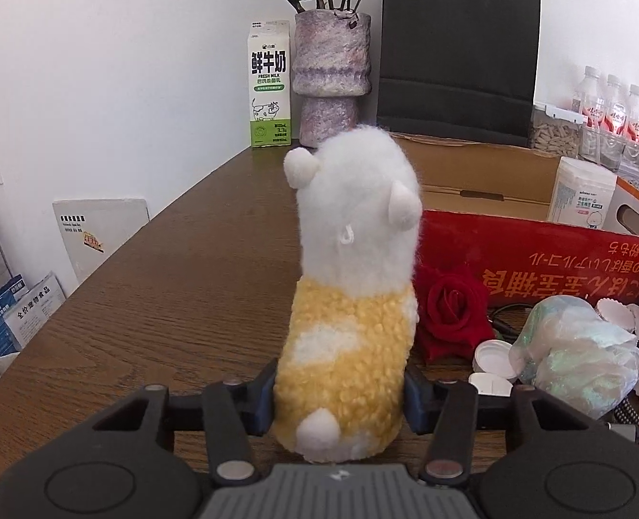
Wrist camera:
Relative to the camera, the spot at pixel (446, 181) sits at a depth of 40.2 centimeters.
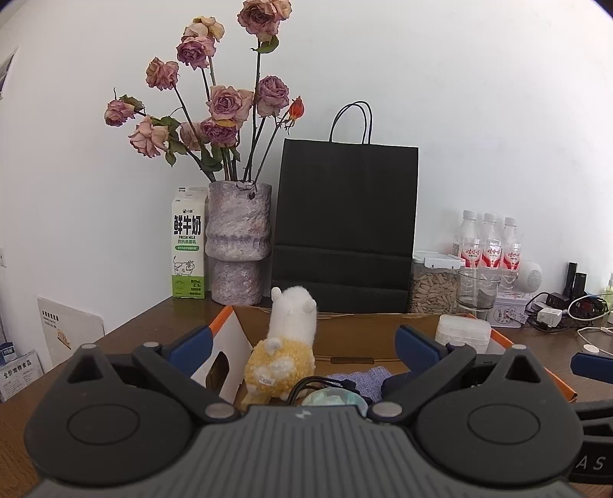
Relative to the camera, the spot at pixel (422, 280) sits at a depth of 50.0 centimeters.
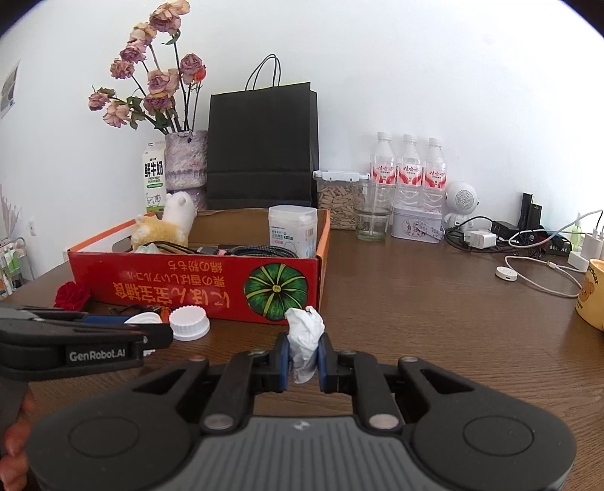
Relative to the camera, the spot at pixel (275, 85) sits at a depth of 58.7 centimeters.
